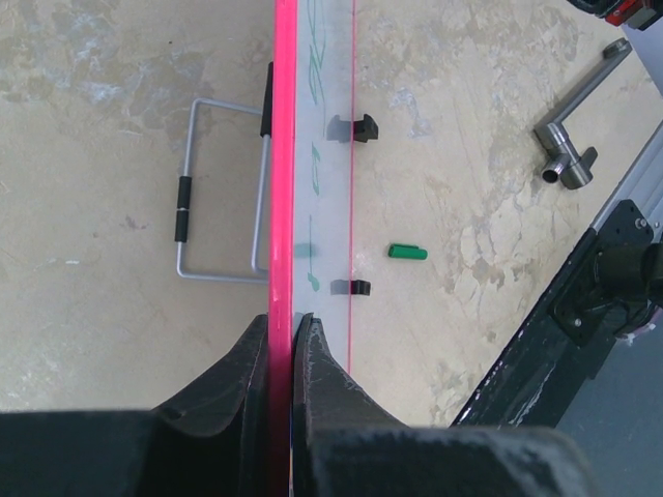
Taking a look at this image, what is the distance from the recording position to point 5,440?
0.102 ft

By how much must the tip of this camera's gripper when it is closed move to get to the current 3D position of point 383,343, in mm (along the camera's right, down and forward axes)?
(67, 69, 299)

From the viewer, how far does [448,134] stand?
1.601 ft

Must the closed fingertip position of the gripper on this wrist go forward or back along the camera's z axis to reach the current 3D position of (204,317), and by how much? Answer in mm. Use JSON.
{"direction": "forward", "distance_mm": 226}

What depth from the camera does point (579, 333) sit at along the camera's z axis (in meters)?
0.55

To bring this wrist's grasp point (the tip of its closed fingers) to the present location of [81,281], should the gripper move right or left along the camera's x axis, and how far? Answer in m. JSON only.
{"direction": "left", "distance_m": 0.180}

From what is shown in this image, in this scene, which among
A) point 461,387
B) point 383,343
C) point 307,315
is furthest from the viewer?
point 461,387

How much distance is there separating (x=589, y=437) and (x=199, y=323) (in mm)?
491

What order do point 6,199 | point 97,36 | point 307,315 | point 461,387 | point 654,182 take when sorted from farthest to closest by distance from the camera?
point 654,182 → point 461,387 → point 97,36 → point 6,199 → point 307,315

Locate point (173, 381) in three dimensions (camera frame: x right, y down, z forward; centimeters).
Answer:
(-13.1, 11.0, 36.1)

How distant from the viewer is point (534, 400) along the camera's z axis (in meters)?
0.52

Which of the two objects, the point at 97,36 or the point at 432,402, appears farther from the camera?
the point at 432,402

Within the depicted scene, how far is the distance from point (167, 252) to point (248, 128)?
130mm

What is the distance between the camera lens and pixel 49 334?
325 millimetres

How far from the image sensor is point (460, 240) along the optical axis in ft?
1.61

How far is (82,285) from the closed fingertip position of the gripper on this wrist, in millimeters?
260

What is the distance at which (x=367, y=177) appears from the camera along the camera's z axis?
1.460 ft

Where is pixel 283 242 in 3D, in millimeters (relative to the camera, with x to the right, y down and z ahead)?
(-13, -1, 114)

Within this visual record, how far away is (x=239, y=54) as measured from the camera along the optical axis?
39.5 cm

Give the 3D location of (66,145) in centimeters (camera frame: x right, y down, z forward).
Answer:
(-20.6, -8.0, 33.5)

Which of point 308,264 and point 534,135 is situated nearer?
point 308,264

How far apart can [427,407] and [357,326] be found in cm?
11.9

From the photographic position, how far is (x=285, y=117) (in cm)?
11.6

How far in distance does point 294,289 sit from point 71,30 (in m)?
0.35

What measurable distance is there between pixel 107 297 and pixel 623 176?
63.7cm

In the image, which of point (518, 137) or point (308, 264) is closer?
point (308, 264)

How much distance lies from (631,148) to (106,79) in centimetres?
64.0
